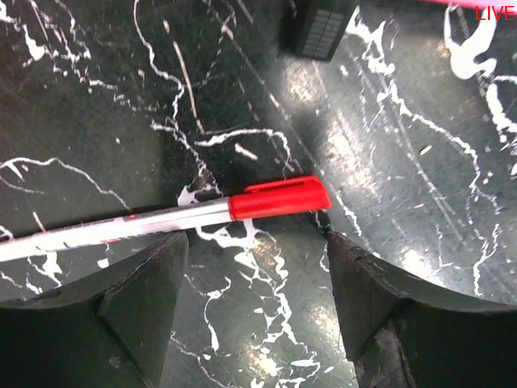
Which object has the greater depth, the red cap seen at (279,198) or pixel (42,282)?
Pixel (42,282).
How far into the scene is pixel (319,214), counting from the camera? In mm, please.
Around 149 mm.
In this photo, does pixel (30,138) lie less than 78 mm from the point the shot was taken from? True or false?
False.
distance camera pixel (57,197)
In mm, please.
Around 142 mm.
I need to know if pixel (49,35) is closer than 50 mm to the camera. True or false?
False.
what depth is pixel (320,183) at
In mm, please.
Around 136 mm.
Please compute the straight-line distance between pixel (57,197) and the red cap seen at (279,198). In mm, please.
Around 101 mm.
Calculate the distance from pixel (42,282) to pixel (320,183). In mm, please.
Around 147 mm.
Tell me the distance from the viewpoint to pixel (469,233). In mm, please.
Around 155 mm.
